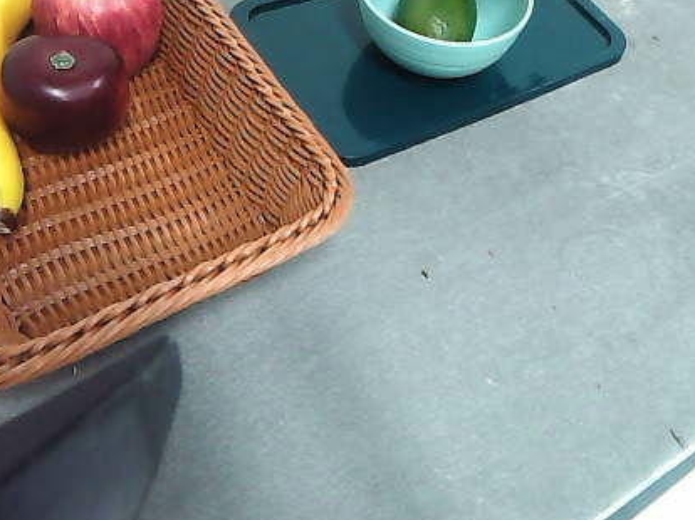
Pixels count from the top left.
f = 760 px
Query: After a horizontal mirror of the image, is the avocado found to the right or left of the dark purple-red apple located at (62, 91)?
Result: left
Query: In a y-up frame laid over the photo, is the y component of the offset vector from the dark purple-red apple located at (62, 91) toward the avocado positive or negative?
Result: positive
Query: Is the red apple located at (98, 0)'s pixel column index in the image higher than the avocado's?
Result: no
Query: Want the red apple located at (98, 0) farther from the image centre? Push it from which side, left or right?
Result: right
